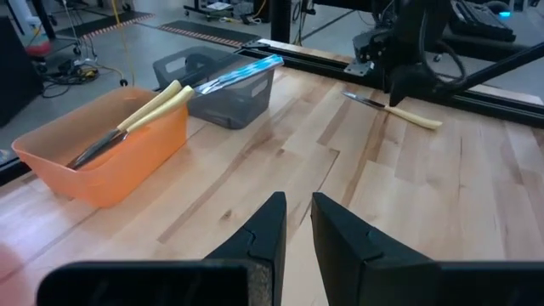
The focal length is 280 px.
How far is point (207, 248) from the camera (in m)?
0.30
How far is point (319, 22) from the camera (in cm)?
397.9
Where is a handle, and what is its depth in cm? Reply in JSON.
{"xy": [172, 89], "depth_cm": 40.7}
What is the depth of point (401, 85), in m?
0.41
